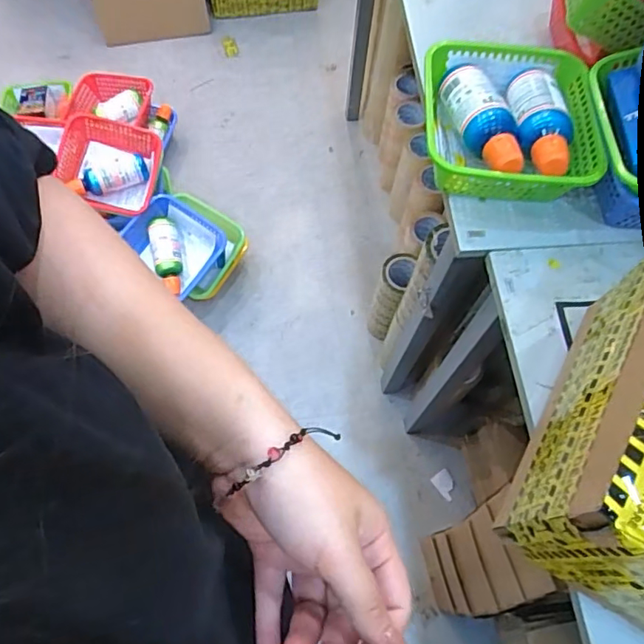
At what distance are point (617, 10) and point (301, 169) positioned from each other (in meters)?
1.122

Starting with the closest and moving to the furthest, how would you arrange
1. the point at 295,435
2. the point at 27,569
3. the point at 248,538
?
the point at 27,569 < the point at 295,435 < the point at 248,538

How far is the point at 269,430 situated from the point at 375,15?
5.041ft

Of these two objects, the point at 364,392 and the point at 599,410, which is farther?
the point at 364,392

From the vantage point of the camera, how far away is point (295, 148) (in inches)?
68.91

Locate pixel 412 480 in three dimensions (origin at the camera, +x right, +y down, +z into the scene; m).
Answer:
(0.222, 0.389, 1.319)

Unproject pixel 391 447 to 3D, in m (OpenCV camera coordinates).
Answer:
(0.177, 0.317, 1.361)

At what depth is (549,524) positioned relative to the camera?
0.416 m

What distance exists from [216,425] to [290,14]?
211.4cm

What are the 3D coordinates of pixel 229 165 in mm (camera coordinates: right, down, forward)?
(-290, -489, 1683)

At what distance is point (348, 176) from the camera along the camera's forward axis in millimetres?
1694

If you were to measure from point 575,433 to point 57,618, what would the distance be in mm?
419

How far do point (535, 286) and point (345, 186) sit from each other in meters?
1.086

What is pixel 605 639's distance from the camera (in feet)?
1.703

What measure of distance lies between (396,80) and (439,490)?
1112 millimetres

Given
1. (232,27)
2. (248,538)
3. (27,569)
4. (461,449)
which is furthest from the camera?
(232,27)

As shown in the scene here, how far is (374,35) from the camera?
1560 mm

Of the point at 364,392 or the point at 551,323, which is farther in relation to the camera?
the point at 364,392

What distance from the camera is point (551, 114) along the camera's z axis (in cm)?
67.7

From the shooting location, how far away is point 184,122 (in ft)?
5.659

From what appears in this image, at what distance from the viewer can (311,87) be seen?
1.853m

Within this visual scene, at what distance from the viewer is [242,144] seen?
1731 mm

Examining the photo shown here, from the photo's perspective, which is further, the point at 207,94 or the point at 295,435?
the point at 207,94
